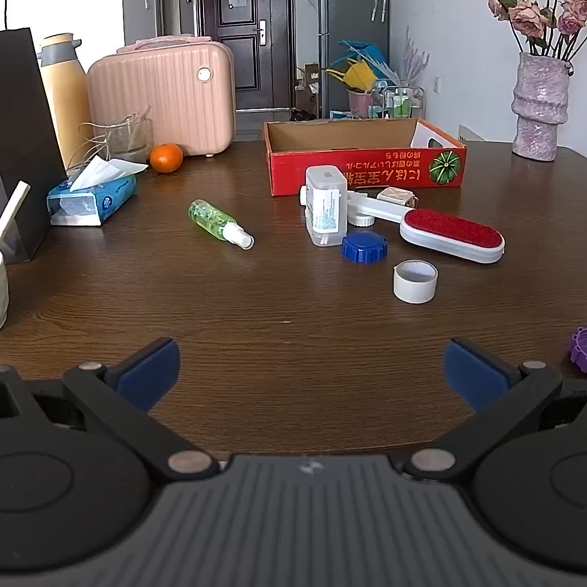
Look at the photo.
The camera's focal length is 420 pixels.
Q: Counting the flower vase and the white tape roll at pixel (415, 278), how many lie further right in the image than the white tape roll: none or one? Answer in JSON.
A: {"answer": "one"}
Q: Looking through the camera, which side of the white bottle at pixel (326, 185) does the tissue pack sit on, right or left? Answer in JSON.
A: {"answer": "left"}
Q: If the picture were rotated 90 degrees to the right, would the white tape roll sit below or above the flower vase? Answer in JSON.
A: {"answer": "above"}
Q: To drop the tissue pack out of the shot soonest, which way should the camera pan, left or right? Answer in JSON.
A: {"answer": "right"}
